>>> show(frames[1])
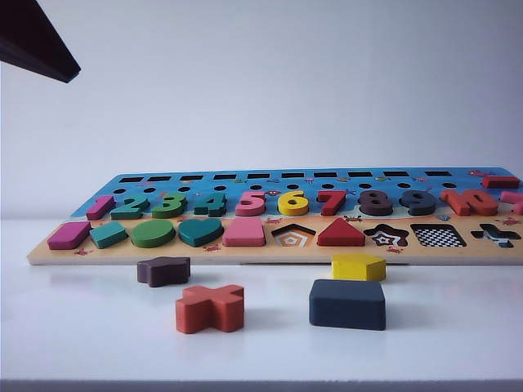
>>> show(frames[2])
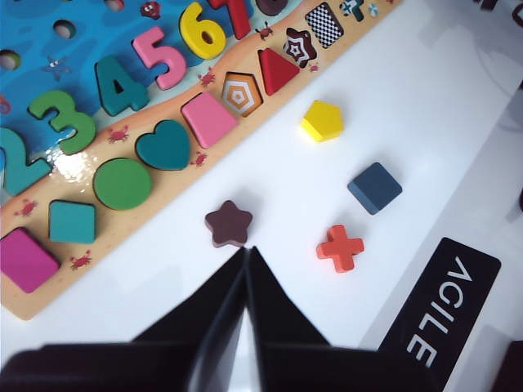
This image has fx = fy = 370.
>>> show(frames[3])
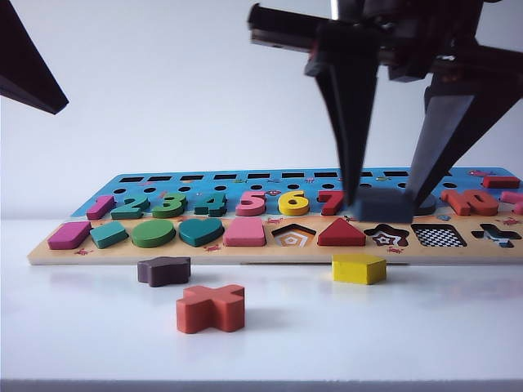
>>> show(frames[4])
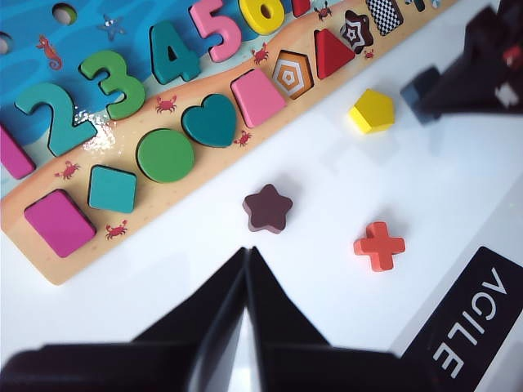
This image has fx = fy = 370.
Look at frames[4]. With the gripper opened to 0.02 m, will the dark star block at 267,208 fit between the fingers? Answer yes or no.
no
